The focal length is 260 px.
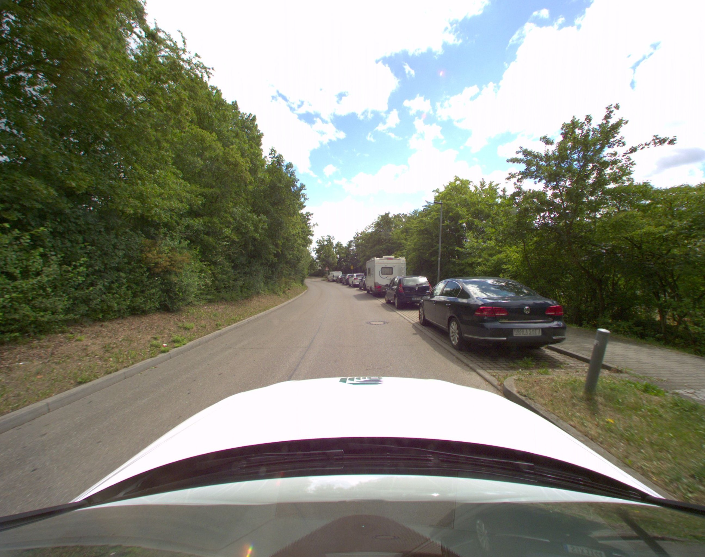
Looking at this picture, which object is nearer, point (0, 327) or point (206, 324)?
point (0, 327)

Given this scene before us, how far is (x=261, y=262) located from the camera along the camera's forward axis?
615 inches

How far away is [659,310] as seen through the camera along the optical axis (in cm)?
688

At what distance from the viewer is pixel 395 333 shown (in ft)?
23.4

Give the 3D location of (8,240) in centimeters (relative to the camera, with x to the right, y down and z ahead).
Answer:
(-493, -50, 373)

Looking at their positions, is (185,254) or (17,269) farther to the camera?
(185,254)

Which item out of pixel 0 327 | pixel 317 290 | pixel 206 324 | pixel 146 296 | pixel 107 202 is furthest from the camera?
pixel 317 290

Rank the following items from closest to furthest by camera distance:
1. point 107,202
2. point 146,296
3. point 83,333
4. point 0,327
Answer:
point 0,327 → point 83,333 → point 107,202 → point 146,296

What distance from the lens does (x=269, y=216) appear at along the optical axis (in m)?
12.2

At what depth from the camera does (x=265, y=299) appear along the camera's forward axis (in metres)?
14.4

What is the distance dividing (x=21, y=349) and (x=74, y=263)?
65.3 inches

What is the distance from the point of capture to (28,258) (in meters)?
4.29

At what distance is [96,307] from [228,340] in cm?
260

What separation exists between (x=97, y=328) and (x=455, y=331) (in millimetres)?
7215

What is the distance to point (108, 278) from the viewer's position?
5.62 metres

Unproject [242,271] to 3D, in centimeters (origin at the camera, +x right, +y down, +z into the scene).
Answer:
(-554, -28, 1269)

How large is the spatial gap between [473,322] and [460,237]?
15345mm

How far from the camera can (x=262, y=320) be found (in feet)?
31.6

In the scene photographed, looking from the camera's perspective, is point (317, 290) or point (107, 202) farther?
point (317, 290)

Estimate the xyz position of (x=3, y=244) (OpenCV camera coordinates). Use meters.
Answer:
(-5.27, -0.48, 3.93)

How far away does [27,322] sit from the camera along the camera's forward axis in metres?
4.28

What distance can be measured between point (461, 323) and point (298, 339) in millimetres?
3776

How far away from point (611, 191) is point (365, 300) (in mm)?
12258
